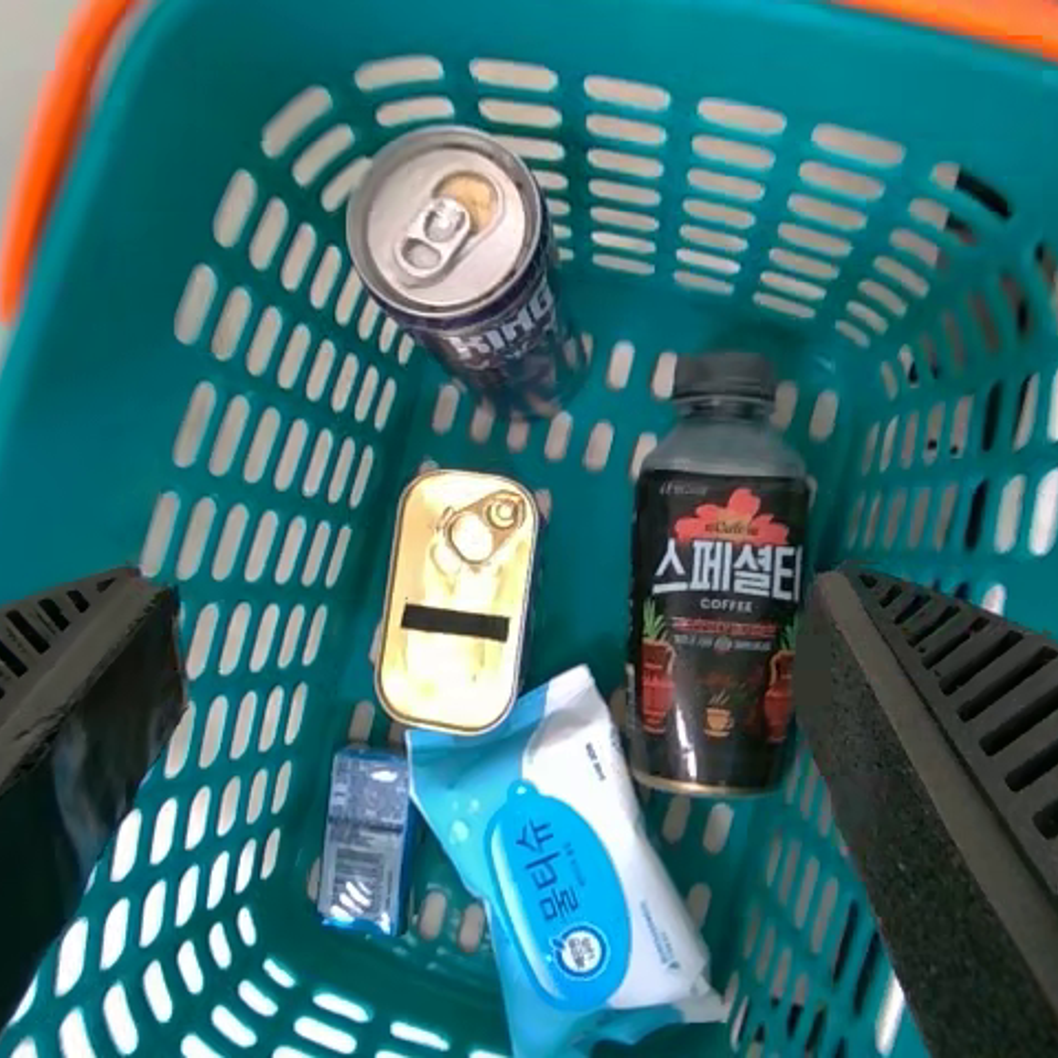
I'm curious how wide the blue box is.
a) 2 centimetres
b) 5 centimetres
c) 4 centimetres
c
How long is the blue box please?
a) 7 centimetres
b) 2 centimetres
c) 4 centimetres
d) 1 centimetre
a
Measure longest side of the tin.
a) 21 centimetres
b) 10 centimetres
b
Estimate the true distance between the dark bottle near (x=726, y=598) and the blue box near (x=366, y=845).
a) 29 centimetres
b) 18 centimetres
c) 7 centimetres
d) 12 centimetres
b
Before I do anything, I need to know how wide the tin is.
a) 5 centimetres
b) 11 centimetres
a
Which has the larger depth value, the blue box or the dark bottle?
a) the dark bottle
b) the blue box
b
